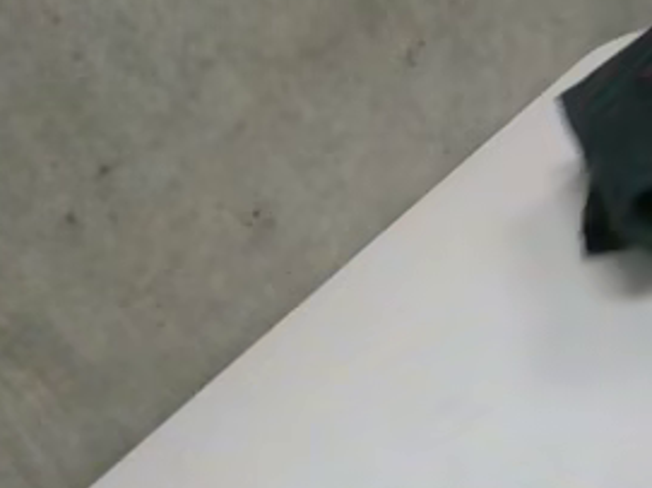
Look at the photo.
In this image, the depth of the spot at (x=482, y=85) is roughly 86.1 centimetres.
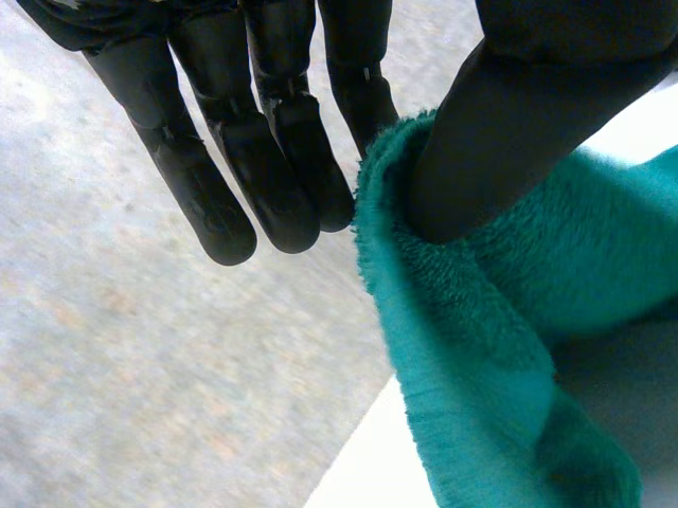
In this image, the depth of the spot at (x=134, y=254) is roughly 61.5 centimetres.
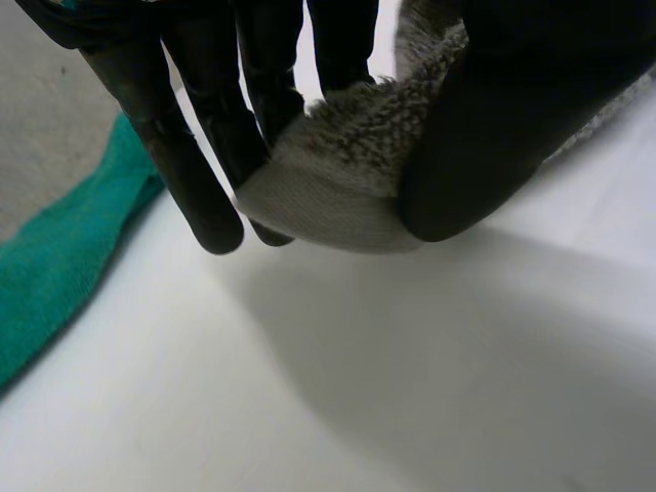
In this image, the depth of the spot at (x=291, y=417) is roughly 12.5 centimetres.
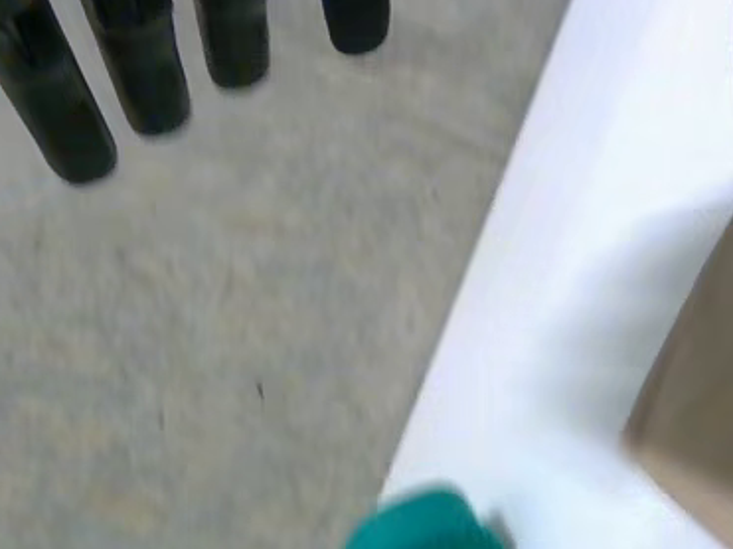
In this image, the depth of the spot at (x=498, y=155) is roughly 52.8 centimetres.
